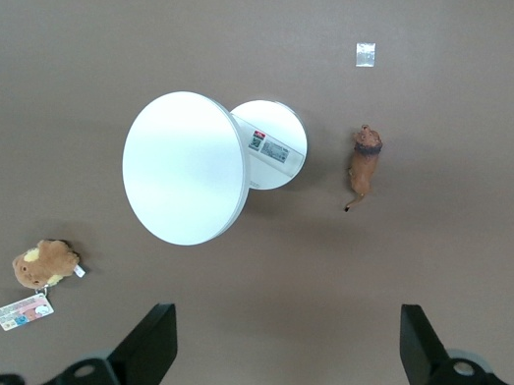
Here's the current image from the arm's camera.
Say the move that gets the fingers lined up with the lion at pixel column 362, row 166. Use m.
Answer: 0.071 m right and 0.038 m up
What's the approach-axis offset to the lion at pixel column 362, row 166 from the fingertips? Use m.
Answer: 0.314 m
